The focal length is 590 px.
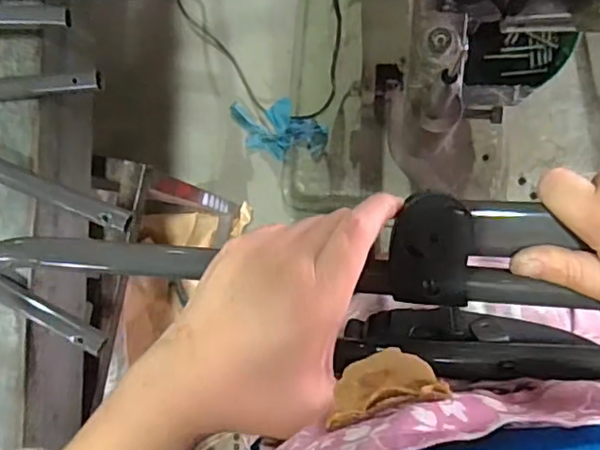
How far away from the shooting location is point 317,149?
1.259m

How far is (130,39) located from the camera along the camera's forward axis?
143.8 cm

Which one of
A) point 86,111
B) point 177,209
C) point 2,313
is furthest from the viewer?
point 177,209

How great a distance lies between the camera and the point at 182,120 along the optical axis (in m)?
1.414

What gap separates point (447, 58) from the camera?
1.414 feet

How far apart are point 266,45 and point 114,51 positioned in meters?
0.378

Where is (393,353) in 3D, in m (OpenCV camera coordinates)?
(0.041, 0.055, 0.255)

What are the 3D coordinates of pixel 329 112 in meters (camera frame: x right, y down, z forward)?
(0.064, -0.243, 1.256)

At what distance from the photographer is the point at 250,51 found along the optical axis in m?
1.399

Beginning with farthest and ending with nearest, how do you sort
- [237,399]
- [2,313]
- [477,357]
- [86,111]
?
1. [86,111]
2. [2,313]
3. [477,357]
4. [237,399]

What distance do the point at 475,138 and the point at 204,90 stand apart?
644 mm

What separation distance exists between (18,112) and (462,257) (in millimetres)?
421

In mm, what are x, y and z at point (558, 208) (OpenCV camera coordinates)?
(126, -8, 284)

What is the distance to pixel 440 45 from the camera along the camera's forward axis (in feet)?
1.401

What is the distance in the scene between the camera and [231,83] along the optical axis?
1.400 metres

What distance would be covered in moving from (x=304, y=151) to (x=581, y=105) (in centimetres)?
63.6

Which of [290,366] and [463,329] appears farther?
[463,329]

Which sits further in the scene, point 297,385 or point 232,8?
point 232,8

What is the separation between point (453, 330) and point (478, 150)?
0.933m

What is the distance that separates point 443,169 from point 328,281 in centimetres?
96.0

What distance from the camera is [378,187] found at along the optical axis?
126.0 cm

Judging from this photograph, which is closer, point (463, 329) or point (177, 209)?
point (463, 329)

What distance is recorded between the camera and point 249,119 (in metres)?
1.372
